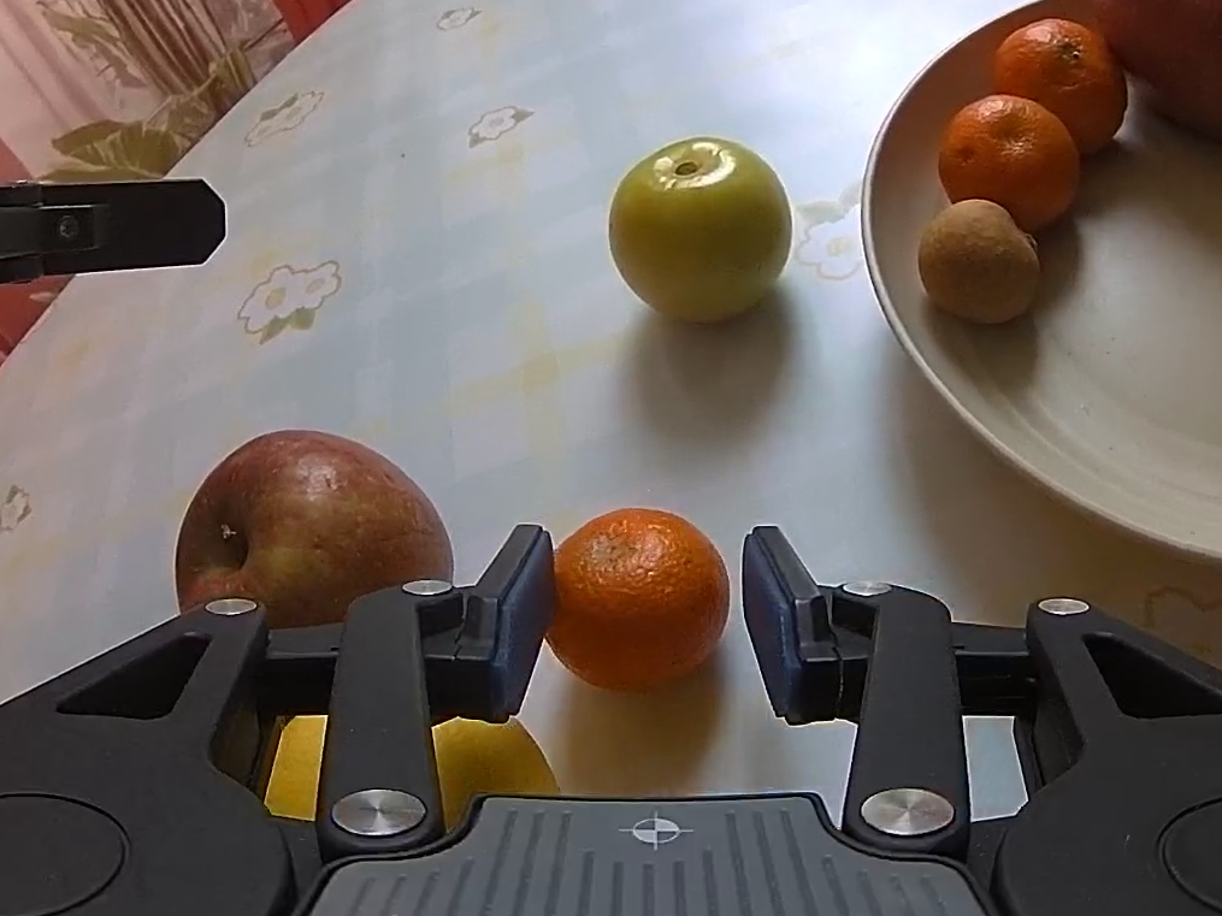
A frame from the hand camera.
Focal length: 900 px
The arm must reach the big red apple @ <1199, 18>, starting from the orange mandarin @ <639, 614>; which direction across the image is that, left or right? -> Right
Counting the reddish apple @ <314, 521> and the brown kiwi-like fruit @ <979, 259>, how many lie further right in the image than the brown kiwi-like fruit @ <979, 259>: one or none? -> None
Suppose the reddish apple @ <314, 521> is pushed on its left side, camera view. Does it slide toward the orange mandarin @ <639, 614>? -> Yes
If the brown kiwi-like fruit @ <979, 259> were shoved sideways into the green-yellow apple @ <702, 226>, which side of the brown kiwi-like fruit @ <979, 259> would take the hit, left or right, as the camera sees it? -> Left
